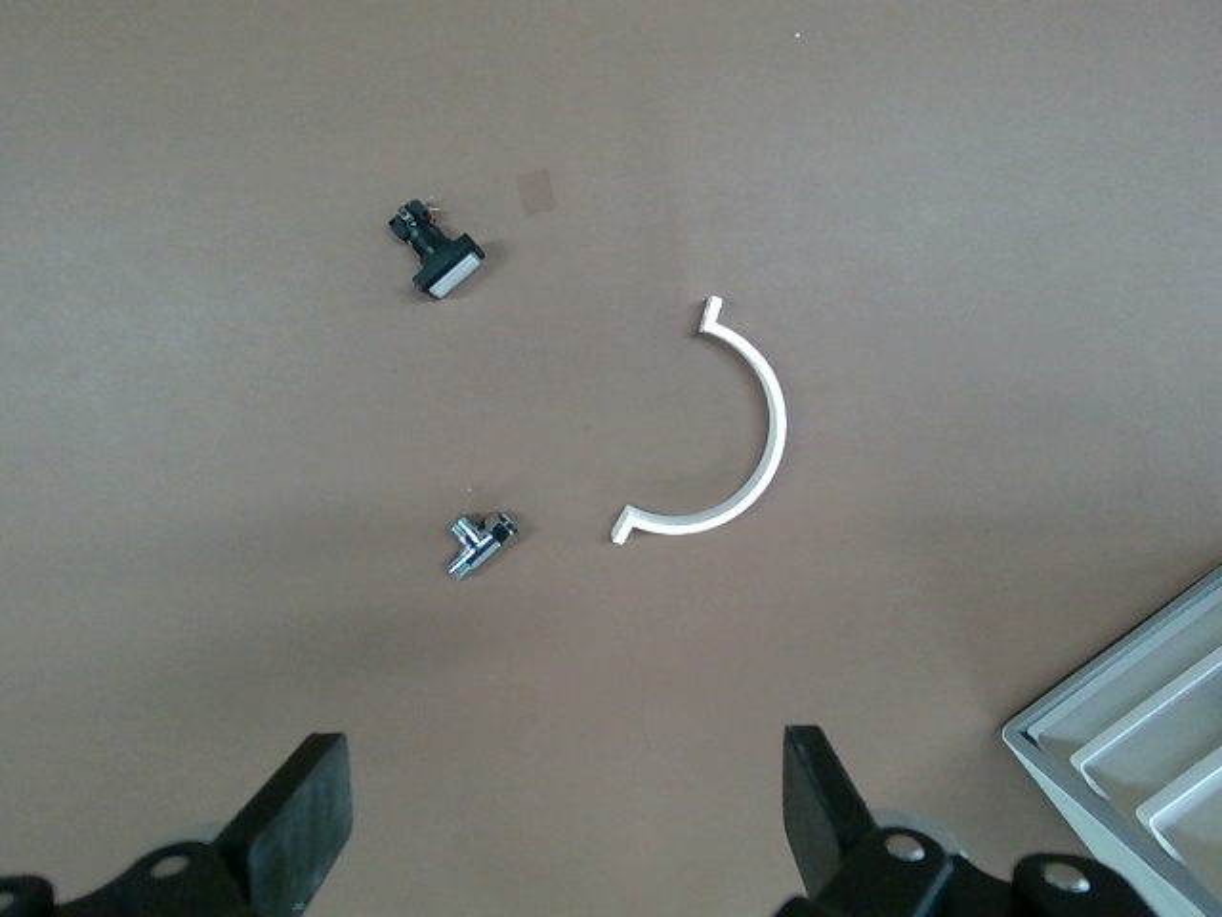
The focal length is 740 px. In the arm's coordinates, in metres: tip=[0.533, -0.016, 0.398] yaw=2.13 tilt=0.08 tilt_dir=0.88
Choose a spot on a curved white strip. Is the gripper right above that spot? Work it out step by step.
Curved white strip: at (728, 511)
Where the gripper would land: (589, 462)
Offset right in the picture ≈ 0.104 m
Offset up in the picture ≈ -0.038 m
Picture right, in the arm's axes = (cos(yaw), sin(yaw)) = (cos(2.13), sin(2.13)) = (-0.531, 0.848)
Picture up, in the arm's axes = (-sin(yaw), cos(yaw)) = (-0.848, -0.531)
Move = offset right * picture right + offset up * picture up = 0.104 * (-0.531, 0.848) + (-0.038) * (-0.848, -0.531) = (-0.023, 0.108) m
New position = tip + move = (0.533, -0.016) + (-0.023, 0.108) = (0.510, 0.092) m
Distance to move = sqrt((-0.023)^2 + 0.108^2) = 0.110 m
Lined up (within 0.02 m)? 0.110 >= 0.02, so no
